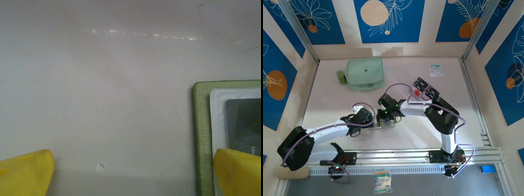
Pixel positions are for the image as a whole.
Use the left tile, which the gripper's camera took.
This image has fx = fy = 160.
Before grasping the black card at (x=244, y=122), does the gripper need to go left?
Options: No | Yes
No
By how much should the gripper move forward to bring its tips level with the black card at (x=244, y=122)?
1.3 cm
